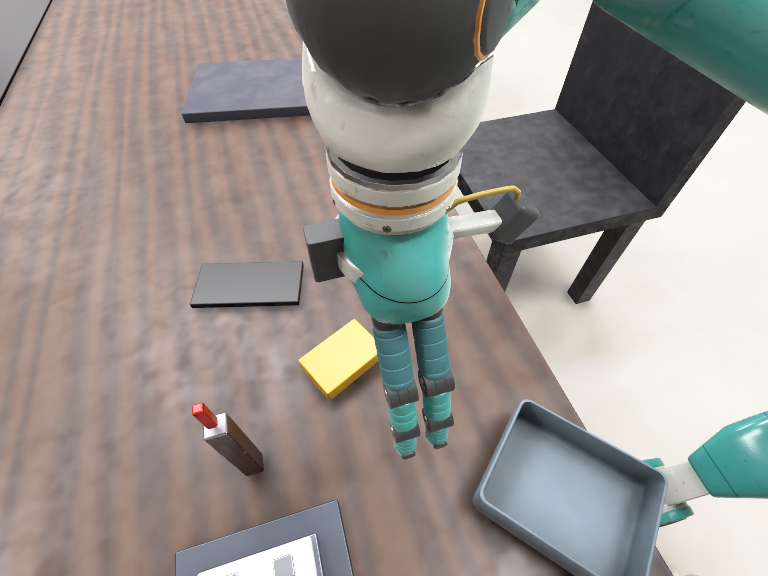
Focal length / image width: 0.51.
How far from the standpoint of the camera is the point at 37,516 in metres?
0.41

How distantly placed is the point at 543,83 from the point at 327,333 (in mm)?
2546

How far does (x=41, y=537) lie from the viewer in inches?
15.91

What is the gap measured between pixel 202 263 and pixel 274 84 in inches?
19.70

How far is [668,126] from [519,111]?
4.580ft

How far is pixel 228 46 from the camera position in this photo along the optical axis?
3.485 feet

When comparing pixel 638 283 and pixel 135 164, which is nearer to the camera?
pixel 135 164

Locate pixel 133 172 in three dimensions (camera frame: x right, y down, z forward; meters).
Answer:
(-0.461, -0.213, 0.749)

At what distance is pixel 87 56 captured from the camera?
102.9 cm

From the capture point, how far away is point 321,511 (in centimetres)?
41.1

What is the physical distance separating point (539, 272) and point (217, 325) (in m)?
1.33

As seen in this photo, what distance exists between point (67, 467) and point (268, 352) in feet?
0.79

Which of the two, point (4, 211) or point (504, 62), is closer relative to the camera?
point (4, 211)

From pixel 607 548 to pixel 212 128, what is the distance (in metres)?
0.92

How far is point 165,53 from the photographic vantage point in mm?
1038

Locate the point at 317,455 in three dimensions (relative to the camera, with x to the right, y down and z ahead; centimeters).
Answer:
(-7.4, 18.5, 45.1)

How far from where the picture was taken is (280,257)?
62.5 centimetres

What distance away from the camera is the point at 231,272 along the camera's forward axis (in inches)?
23.39

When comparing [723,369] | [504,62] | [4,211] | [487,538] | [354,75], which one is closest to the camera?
[354,75]

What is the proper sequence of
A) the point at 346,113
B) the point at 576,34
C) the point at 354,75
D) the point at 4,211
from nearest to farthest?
1. the point at 354,75
2. the point at 346,113
3. the point at 4,211
4. the point at 576,34

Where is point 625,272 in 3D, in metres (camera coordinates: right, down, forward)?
(0.940, -0.060, 1.584)

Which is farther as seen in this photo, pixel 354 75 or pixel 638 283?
pixel 638 283

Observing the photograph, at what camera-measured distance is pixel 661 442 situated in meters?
1.20
